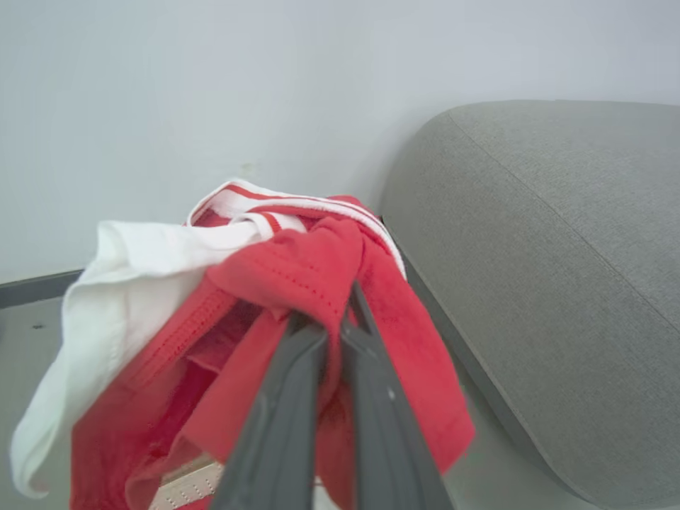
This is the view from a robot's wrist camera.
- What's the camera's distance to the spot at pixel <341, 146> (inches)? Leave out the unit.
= 21.4
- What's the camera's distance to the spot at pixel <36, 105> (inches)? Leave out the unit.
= 13.4
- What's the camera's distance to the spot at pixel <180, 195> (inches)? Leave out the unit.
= 19.5
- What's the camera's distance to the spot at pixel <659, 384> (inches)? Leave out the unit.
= 12.0
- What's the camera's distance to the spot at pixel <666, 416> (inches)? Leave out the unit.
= 11.7
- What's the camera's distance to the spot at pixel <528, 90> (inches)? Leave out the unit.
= 23.5
